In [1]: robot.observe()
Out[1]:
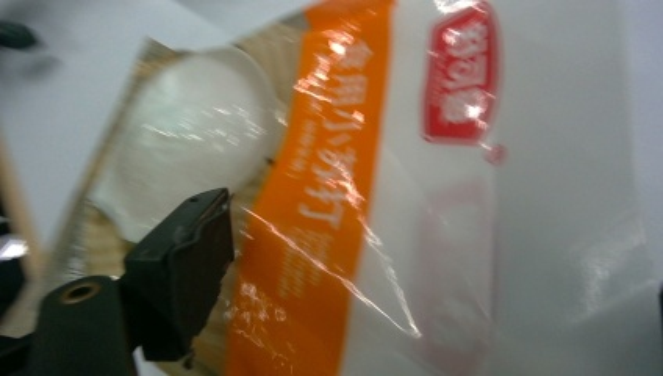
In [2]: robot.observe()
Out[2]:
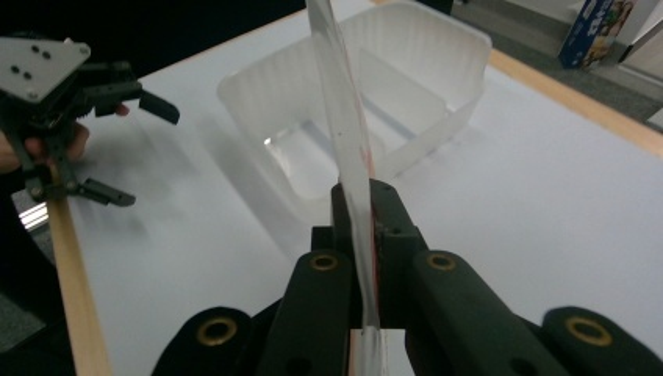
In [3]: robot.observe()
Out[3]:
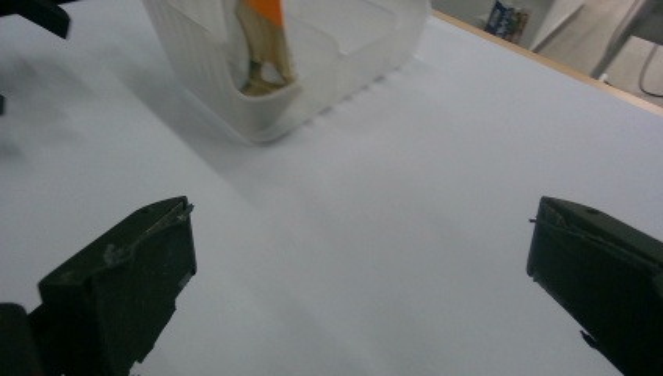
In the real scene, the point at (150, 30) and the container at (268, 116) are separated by 23.7cm, point to point.
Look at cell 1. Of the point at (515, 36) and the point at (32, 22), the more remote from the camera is the point at (32, 22).
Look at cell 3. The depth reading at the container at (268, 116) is 24.2cm.
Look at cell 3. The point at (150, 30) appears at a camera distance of 37.3cm.
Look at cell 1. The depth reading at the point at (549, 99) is 12.4cm.
